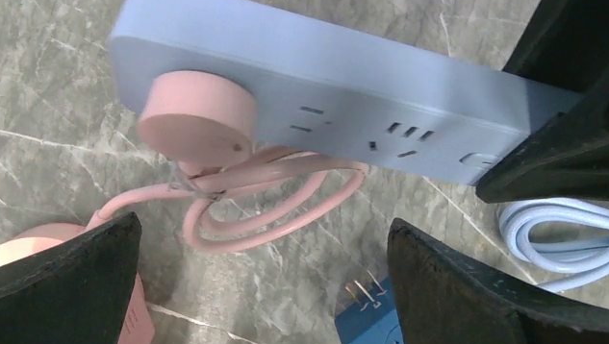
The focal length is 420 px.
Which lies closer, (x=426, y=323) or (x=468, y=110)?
(x=426, y=323)

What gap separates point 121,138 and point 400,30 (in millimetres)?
200

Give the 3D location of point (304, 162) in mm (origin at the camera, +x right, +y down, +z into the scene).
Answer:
(0, -4, 167)

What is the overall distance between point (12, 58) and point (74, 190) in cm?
9.5

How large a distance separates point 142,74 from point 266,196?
16.1 centimetres

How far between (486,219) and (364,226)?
86 millimetres

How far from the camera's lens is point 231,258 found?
0.276m

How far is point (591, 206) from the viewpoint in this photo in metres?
0.279

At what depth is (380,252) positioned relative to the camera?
0.943 ft

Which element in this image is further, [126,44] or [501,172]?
[501,172]

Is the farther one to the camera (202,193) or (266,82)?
(202,193)

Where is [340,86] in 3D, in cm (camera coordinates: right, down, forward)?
(1.1, -2.6, 12.8)

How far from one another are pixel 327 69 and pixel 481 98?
55 mm

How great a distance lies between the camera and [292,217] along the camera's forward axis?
28.0 cm

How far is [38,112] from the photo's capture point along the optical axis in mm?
260

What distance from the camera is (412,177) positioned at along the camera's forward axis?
0.946ft

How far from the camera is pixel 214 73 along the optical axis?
0.123m

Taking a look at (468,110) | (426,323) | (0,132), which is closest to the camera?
(426,323)

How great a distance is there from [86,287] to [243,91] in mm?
70

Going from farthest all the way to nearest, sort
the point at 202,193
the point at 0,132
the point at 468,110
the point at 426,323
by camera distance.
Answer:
the point at 0,132 → the point at 202,193 → the point at 468,110 → the point at 426,323

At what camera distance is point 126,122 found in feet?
0.875

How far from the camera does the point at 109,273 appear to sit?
117 mm

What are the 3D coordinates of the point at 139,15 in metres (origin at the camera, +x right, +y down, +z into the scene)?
(-0.047, -0.044, 0.115)
